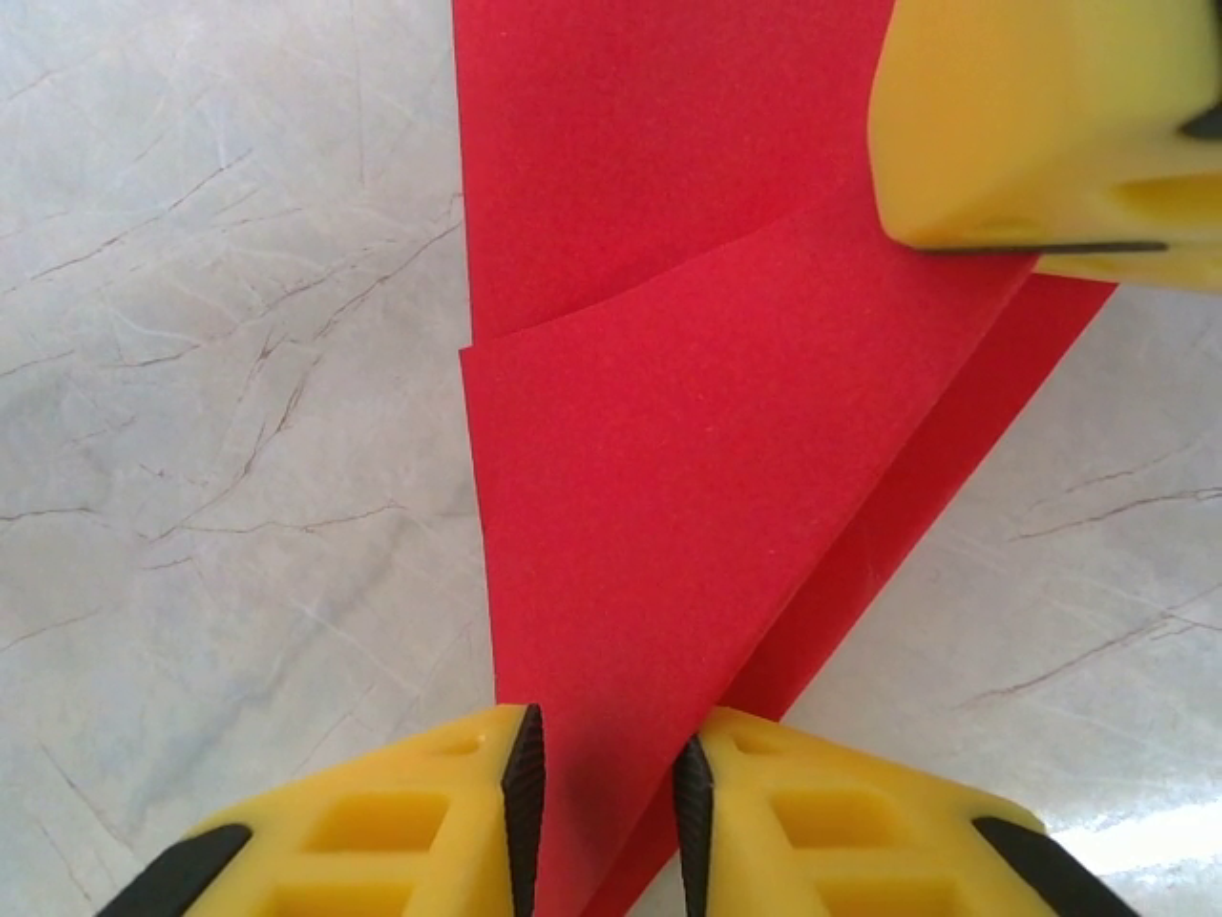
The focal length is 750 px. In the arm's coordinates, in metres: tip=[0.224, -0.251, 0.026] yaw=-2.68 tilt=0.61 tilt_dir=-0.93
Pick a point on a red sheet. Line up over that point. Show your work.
Red sheet: at (732, 396)
Going straight down, the gripper lands at: (613, 731)
Gap right in the picture ≈ 0.016 m
Gap up in the picture ≈ 0.044 m
Picture right, in the arm's axes = (cos(yaw), sin(yaw)) = (cos(-2.68), sin(-2.68)) = (-0.895, -0.445)
Picture up, in the arm's axes = (-sin(yaw), cos(yaw)) = (0.445, -0.895)
Move = gap right × picture right + gap up × picture up = 0.016 × (-0.895, -0.445) + 0.044 × (0.445, -0.895) = (0.005, -0.046) m
New position = tip + move = (0.224, -0.251) + (0.005, -0.046) = (0.229, -0.297) m
Length of the move = √(0.005² + (-0.046)²) = 0.046 m
Lined up already (within 0.02 m)? 0.046 ≥ 0.02, so no
